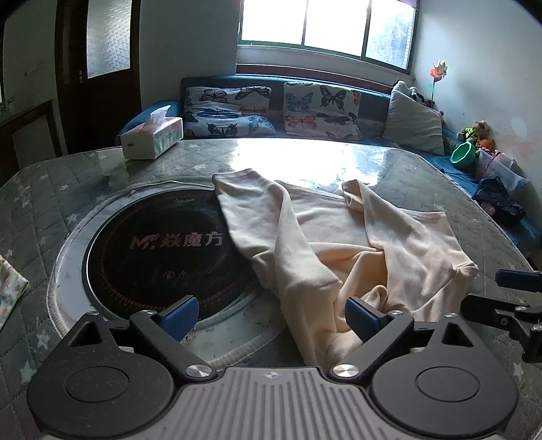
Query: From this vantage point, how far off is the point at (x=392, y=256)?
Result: 22.2 centimetres
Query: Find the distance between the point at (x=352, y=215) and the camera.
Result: 33.0 centimetres
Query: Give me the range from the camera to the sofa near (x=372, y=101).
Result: 173.2 centimetres
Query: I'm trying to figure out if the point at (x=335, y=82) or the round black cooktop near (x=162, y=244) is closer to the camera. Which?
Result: The round black cooktop near (x=162, y=244)
